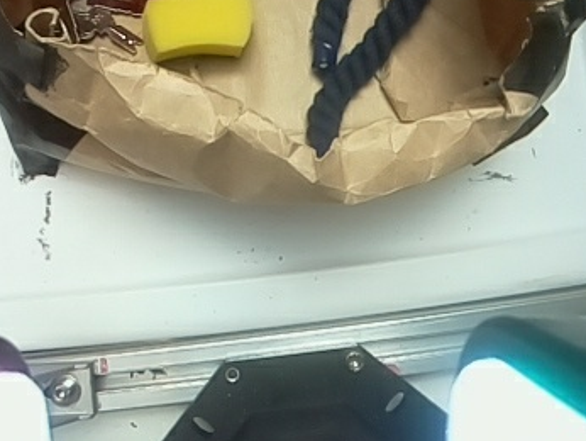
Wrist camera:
- Give the 3D distance separating the surface at (x=283, y=240) and the white lid seen at (x=226, y=250). Tell me briefly.
- The distance is about 0.030 m.
- Give the 3D distance separating the surface at (x=468, y=43) and the surface at (x=356, y=50). Tell me briefly.
- The distance is about 0.061 m.
- Give the 3D distance separating the surface at (x=168, y=273) and the surface at (x=4, y=34). Tell me briefly.
- The distance is about 0.145 m.
- Give the 3D distance separating the surface at (x=41, y=338) and the surface at (x=532, y=202). Tell me briefly.
- The distance is about 0.265 m.
- what is distance of the white lid seen at (x=226, y=250) to the camera
Tell me briefly.
- About 0.289 m.
- How far is the surface at (x=532, y=202) from where the picture was taken? Tell me briefly.
- 0.303 m from the camera.
